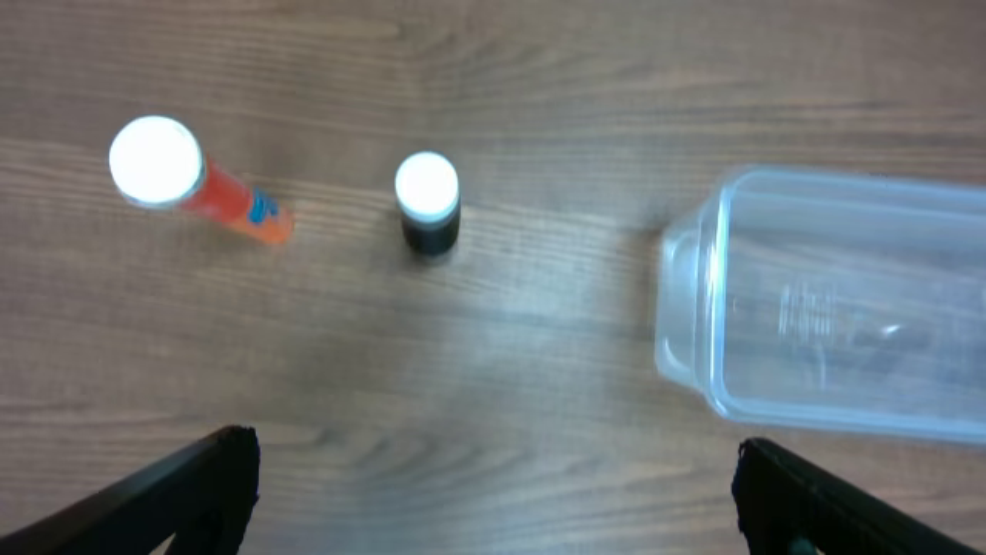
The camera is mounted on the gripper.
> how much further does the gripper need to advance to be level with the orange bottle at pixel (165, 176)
~12.6 cm
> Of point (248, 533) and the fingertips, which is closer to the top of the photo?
The fingertips
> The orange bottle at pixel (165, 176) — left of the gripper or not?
Yes
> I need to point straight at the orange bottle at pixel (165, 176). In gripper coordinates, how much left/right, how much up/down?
Left 13.2 cm and up 2.1 cm
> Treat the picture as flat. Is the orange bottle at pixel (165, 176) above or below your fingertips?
Above
